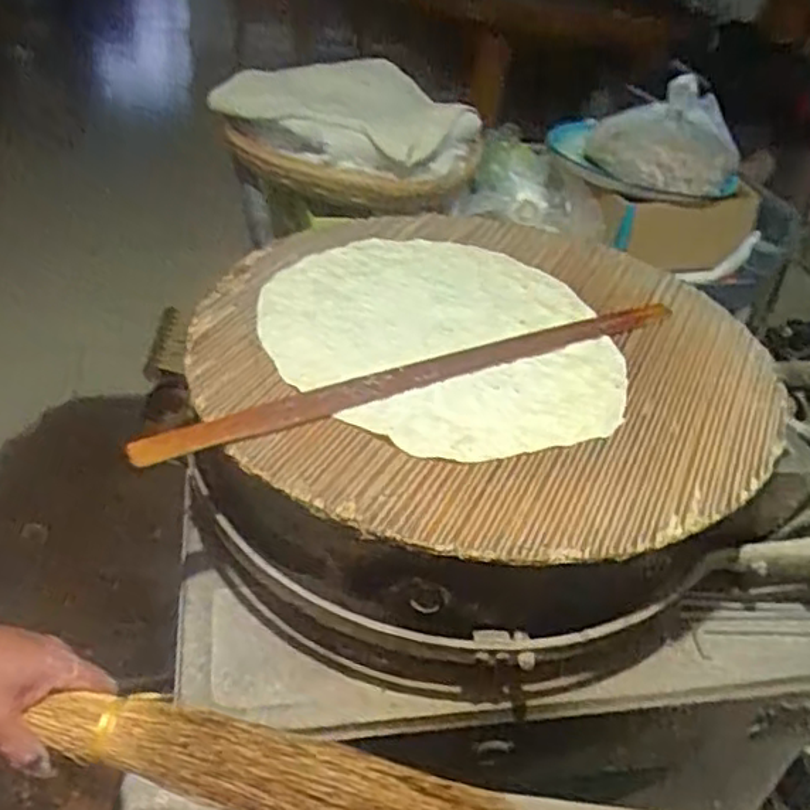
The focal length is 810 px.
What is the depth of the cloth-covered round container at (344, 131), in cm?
132.4
